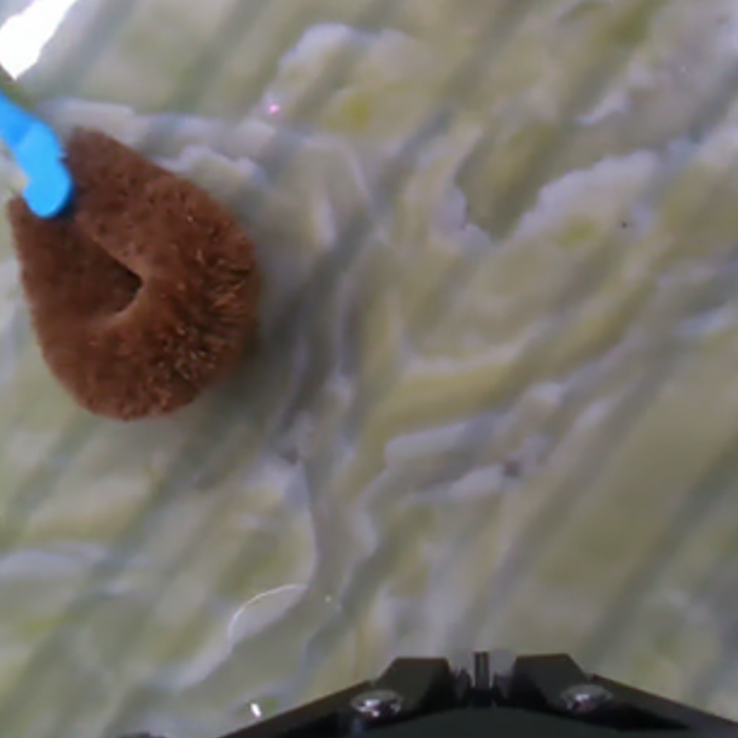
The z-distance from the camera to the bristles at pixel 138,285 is 36.4 cm.
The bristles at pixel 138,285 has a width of 8.0 cm.
